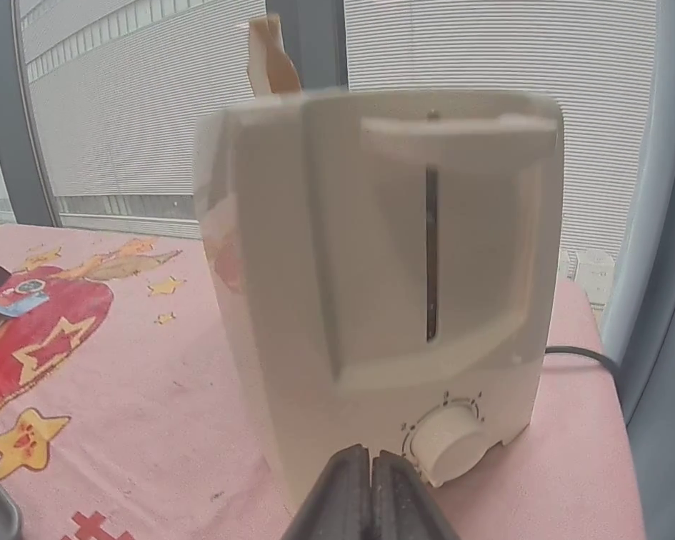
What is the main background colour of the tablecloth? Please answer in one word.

Pink

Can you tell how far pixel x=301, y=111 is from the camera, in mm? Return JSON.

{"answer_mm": 83}

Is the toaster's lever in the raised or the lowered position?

In the raised position

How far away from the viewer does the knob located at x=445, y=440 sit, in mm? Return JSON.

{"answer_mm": 124}

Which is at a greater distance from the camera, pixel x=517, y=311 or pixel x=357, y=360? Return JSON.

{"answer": "pixel x=517, y=311"}

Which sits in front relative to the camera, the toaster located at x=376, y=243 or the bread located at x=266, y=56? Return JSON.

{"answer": "toaster"}

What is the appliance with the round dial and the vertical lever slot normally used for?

It is normally used for toasting slices of bread.

